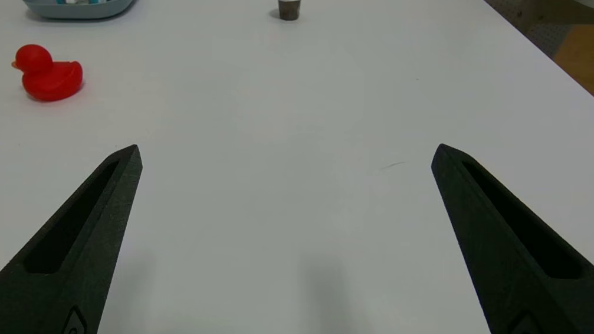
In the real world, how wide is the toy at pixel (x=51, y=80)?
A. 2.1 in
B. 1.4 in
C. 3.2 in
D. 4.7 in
B.
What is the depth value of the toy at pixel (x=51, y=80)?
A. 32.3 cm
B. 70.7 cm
A.
